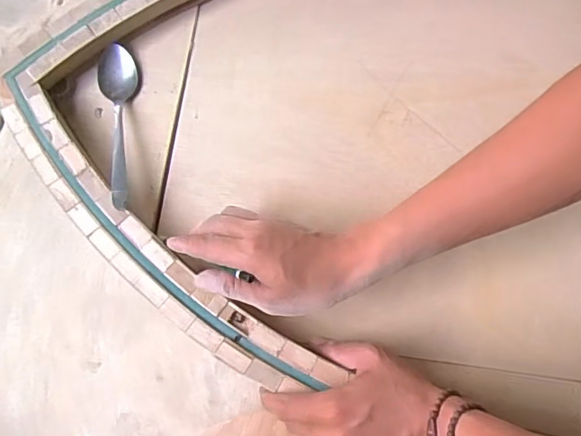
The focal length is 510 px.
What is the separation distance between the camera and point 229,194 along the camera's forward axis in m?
0.500

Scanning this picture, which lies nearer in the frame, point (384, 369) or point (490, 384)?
point (384, 369)

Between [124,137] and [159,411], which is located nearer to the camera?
[124,137]

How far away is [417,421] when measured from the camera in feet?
1.251

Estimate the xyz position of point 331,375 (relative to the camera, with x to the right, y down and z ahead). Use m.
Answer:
(0.034, 0.133, 0.428)

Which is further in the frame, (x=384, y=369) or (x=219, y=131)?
(x=219, y=131)

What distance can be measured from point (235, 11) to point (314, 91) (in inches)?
4.93

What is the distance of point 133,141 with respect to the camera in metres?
0.505

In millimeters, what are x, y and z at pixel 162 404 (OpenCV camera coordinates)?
(-335, 487, 1325)

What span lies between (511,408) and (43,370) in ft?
4.114

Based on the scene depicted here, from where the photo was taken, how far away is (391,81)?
1.721 feet

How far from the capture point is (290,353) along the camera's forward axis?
432 millimetres

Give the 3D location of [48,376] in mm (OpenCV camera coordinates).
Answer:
(-637, 418, 1340)

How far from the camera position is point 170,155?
0.509m

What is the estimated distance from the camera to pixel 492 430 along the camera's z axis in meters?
0.337

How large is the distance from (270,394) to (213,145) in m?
0.245

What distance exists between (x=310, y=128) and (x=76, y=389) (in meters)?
1.122

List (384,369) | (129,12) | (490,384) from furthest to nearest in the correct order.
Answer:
(129,12)
(490,384)
(384,369)

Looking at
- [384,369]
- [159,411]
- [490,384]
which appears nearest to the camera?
[384,369]

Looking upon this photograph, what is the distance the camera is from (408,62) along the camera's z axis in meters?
0.528

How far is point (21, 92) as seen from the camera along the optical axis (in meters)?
0.486

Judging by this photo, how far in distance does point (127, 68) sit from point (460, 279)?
1.269 feet
